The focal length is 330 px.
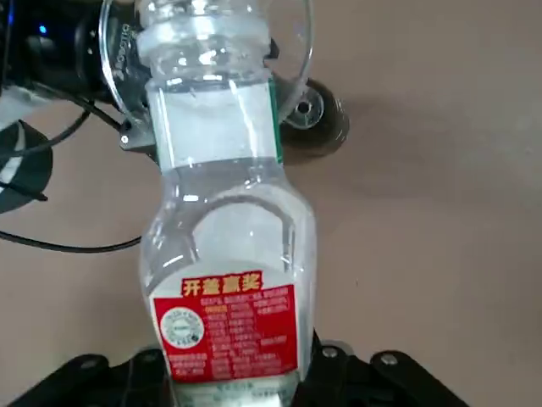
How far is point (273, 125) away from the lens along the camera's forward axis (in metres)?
0.104

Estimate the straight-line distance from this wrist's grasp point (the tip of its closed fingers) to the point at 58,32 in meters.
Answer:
0.221

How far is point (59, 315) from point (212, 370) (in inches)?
32.08

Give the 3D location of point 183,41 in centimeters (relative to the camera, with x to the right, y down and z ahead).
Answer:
(-2.5, -4.7, 9.3)

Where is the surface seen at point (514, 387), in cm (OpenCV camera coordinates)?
(34.0, 25.6, 45.8)

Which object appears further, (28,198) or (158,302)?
(28,198)

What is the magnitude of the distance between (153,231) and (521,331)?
544 mm

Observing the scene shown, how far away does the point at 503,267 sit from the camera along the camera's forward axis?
0.451 m

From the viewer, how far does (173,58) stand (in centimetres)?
9.5

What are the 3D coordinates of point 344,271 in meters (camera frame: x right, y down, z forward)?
(0.115, 0.106, 0.522)

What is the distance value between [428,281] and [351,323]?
136 mm

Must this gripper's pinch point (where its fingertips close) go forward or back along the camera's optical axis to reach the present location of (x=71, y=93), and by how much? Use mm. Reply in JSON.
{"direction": "forward", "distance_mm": 80}

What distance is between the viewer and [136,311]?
2.176 feet

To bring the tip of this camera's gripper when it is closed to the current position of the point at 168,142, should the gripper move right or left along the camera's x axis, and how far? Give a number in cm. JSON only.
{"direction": "left", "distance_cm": 2.2}

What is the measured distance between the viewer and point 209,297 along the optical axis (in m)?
0.090

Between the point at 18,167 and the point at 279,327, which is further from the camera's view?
the point at 18,167

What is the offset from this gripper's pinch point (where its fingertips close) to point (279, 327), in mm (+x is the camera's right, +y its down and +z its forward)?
(11, -19, -62)

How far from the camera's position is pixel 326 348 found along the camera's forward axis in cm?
10.8

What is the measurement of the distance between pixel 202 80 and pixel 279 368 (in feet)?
0.287

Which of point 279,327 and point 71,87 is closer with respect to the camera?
point 279,327

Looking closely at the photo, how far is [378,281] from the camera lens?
1.661 ft

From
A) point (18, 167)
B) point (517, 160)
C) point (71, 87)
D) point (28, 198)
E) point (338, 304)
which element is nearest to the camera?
point (71, 87)

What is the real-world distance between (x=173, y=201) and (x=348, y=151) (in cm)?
44.0

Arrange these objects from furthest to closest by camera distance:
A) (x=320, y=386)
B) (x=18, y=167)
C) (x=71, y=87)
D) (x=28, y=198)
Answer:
1. (x=28, y=198)
2. (x=18, y=167)
3. (x=71, y=87)
4. (x=320, y=386)

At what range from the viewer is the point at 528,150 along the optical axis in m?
0.432

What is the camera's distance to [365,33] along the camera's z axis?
0.484 meters
